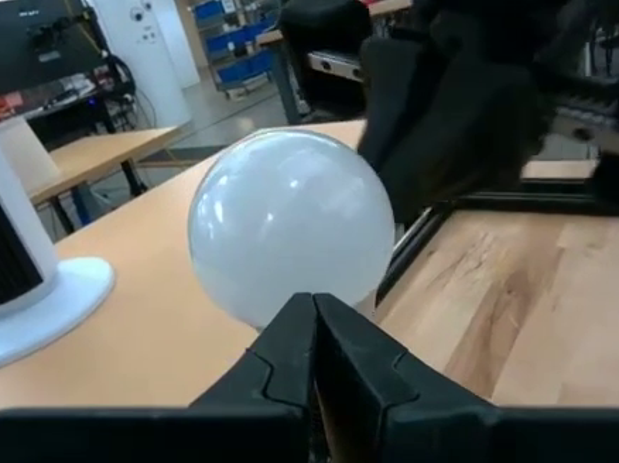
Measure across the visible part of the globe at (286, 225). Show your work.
Real size ~ 5.8 cm
Edges: (188, 239), (391, 212)
Apparent size = sqrt((391 - 188)**2 + (239 - 212)**2) = 205 px
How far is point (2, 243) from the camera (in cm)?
66.3
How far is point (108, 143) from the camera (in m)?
1.879
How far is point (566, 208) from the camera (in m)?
0.589
